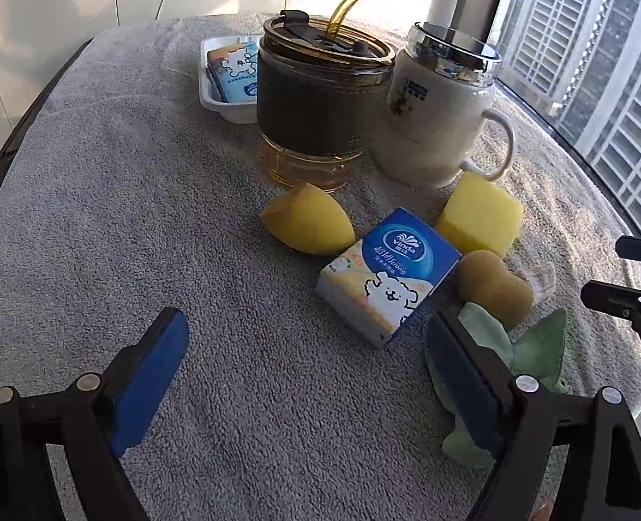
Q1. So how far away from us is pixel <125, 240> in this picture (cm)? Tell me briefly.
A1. The distance from the camera to pixel <125, 240> is 19 centimetres.

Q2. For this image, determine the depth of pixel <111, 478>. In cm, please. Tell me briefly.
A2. The z-distance from the camera to pixel <111, 478> is 4 centimetres.

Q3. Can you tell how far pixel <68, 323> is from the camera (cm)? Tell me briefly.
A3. The depth of pixel <68, 323> is 16 centimetres.

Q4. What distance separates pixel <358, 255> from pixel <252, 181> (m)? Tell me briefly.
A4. Measured in 3D, the distance from pixel <358, 255> to pixel <252, 181> is 0.10 metres.

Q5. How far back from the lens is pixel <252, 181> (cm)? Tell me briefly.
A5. The estimated depth of pixel <252, 181> from the camera is 24 centimetres.

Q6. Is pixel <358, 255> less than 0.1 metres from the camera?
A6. no

